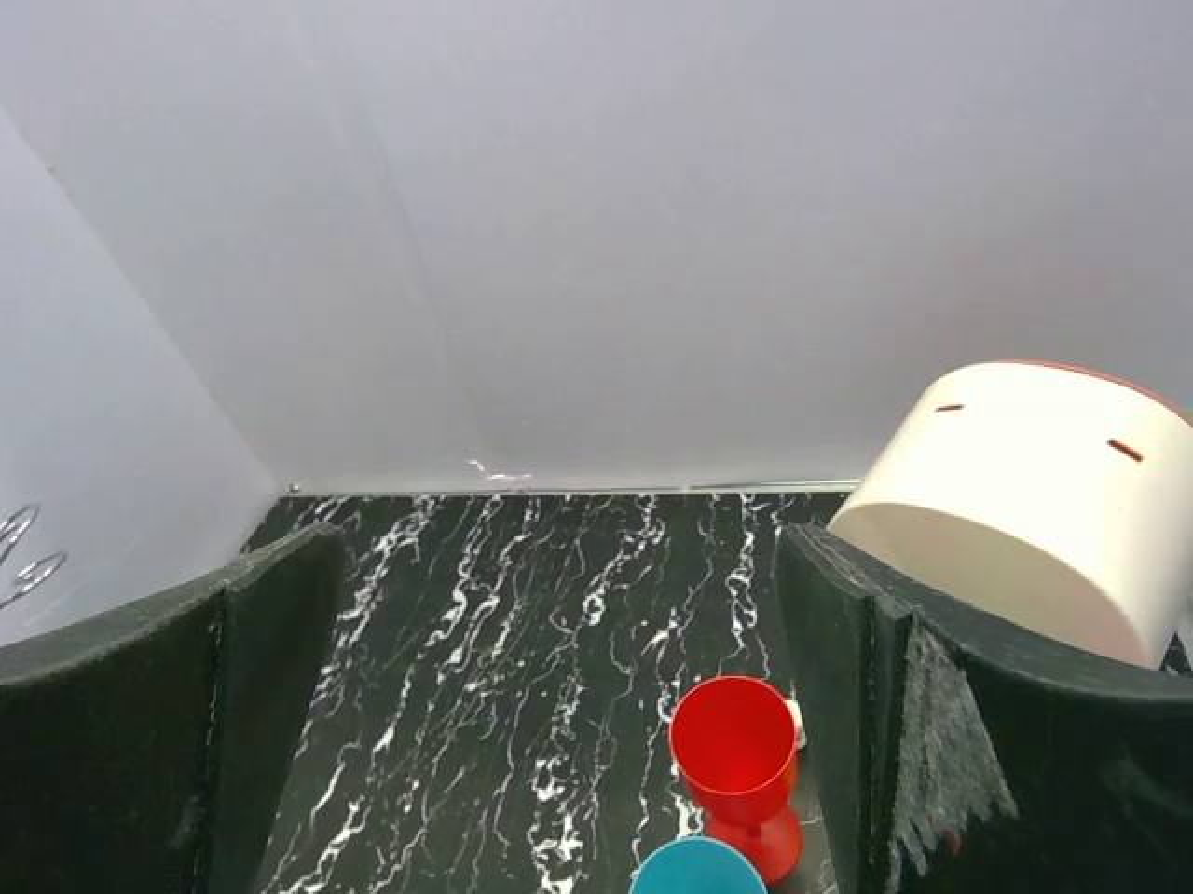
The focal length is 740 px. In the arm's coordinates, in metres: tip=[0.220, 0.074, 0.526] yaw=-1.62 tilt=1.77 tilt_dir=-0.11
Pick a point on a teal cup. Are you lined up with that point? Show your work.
Teal cup: pixel (694, 865)
Spot straight below the gripper: below the picture
Error right in the picture: about -0.028 m
Error up in the picture: about 0.081 m
Picture right, in the arm's axes = (cos(yaw), sin(yaw)) = (cos(-1.62), sin(-1.62)) = (-0.049, -0.999)
Picture up, in the arm's axes = (-sin(yaw), cos(yaw)) = (0.999, -0.049)
Move = error right * picture right + error up * picture up = -0.028 * (-0.049, -0.999) + 0.081 * (0.999, -0.049) = (0.082, 0.024) m
New position = tip + move = (0.220, 0.074) + (0.082, 0.024) = (0.302, 0.098) m
Distance to move = sqrt(0.082^2 + 0.024^2) = 0.085 m
Lined up (within 0.02 m)? 0.085 >= 0.02, so no
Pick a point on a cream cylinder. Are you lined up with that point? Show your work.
Cream cylinder: pixel (1029, 492)
Spot straight below the gripper: below the picture
Error right in the picture: about 0.224 m
Error up in the picture: about 0.232 m
Picture right, in the arm's axes = (cos(yaw), sin(yaw)) = (cos(-1.62), sin(-1.62)) = (-0.049, -0.999)
Picture up, in the arm's axes = (-sin(yaw), cos(yaw)) = (0.999, -0.049)
Move = error right * picture right + error up * picture up = 0.224 * (-0.049, -0.999) + 0.232 * (0.999, -0.049) = (0.221, -0.235) m
New position = tip + move = (0.220, 0.074) + (0.221, -0.235) = (0.441, -0.161) m
Distance to move = sqrt(0.221^2 + (-0.235)^2) = 0.323 m
Lined up (within 0.02 m)? 0.323 >= 0.02, so no
